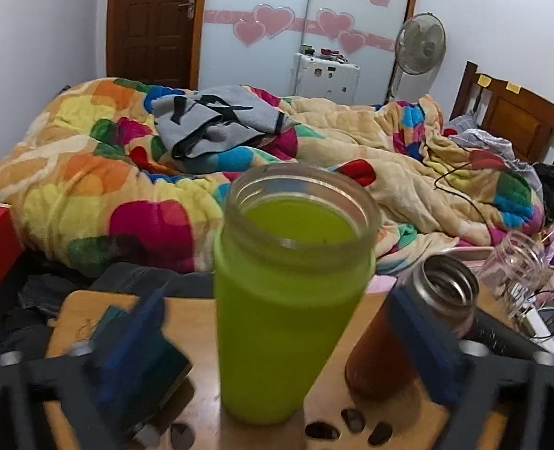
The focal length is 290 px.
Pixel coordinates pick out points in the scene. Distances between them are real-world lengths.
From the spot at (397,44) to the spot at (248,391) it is 1785mm.
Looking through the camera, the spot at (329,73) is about 1507mm away.
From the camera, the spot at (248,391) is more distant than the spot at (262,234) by 57mm.
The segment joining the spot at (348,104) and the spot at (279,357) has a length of 1793mm.
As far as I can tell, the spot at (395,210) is 571mm from the camera.
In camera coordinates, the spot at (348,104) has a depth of 1649mm.
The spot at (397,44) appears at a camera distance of 1327mm.
